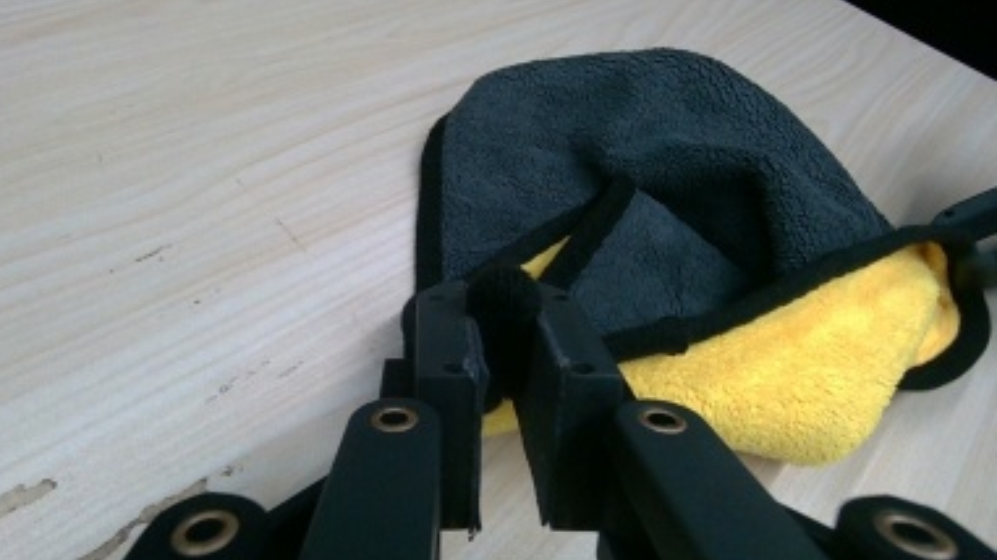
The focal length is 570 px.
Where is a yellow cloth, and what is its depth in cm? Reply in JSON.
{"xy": [786, 380], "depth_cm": 18.1}
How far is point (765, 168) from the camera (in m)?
0.226
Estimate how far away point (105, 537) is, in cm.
14.2
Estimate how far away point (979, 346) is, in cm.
22.2
